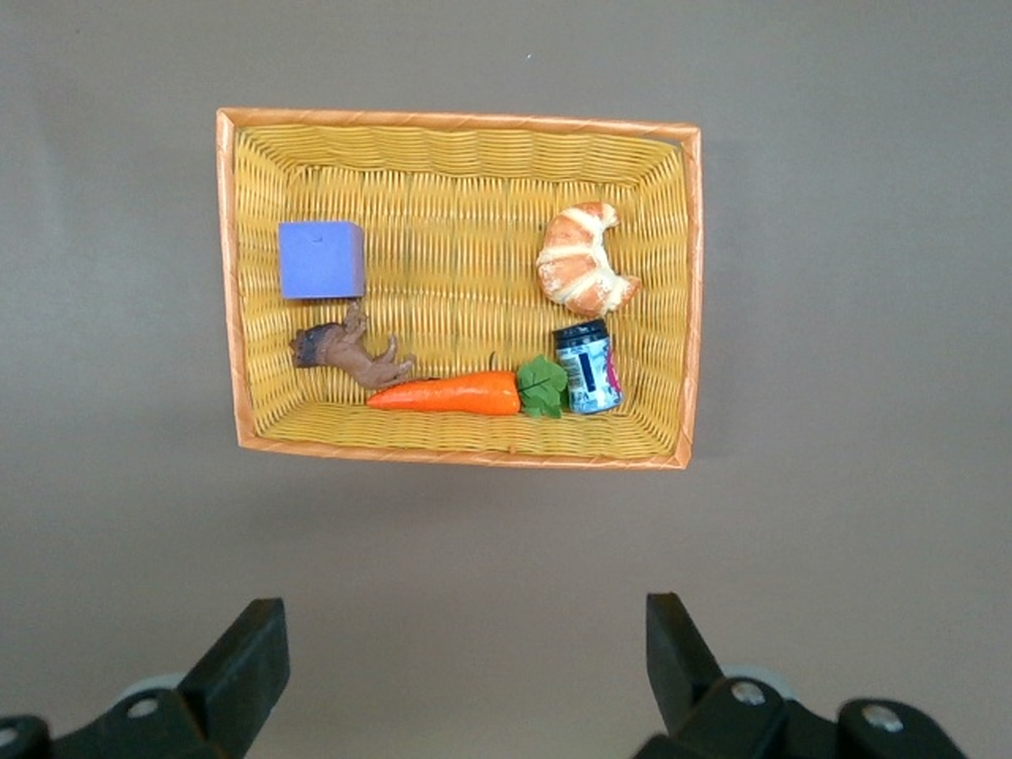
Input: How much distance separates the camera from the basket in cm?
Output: 55.3
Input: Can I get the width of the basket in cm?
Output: 39.3
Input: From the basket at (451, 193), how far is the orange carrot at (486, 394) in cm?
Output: 18.4
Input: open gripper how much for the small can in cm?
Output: 4.0
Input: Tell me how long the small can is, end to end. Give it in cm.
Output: 7.7
